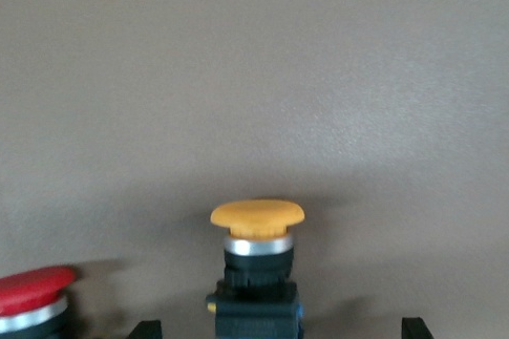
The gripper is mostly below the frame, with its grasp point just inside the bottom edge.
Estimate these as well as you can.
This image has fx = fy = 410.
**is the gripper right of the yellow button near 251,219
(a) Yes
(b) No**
a

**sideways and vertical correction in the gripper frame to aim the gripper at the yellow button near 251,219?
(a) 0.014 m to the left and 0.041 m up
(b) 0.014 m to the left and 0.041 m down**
a

